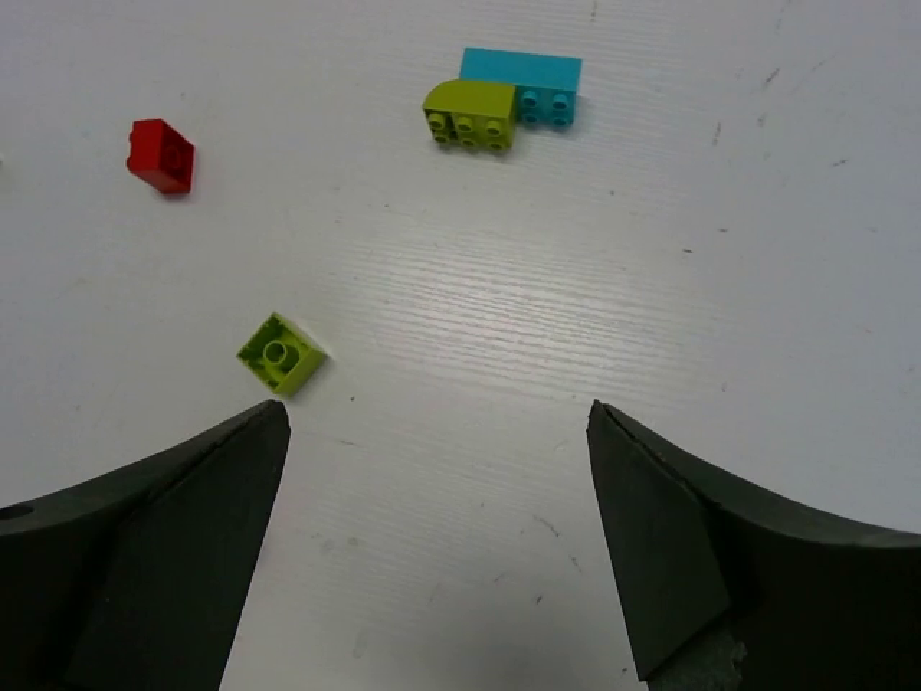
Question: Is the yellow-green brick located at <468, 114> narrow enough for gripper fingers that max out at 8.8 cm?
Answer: yes

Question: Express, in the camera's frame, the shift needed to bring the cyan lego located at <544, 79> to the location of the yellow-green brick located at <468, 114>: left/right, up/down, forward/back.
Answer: 4.0 cm left, 1.6 cm down and 0.5 cm forward

